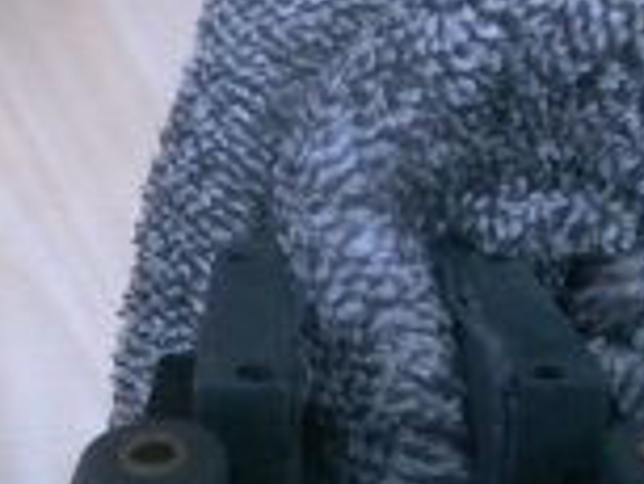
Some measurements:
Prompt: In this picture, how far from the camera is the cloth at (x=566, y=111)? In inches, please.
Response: Its depth is about 3.6 in.

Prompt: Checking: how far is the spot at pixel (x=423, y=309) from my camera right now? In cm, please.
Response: 8.5 cm.

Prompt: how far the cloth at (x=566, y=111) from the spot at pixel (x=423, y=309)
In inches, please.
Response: approx 1.0 in

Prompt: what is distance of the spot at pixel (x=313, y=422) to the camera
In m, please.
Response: It's roughly 0.087 m from the lens.

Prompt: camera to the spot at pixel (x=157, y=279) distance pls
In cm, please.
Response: I'd estimate 10.6 cm.

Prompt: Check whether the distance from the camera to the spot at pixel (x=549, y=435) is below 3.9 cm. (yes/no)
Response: no

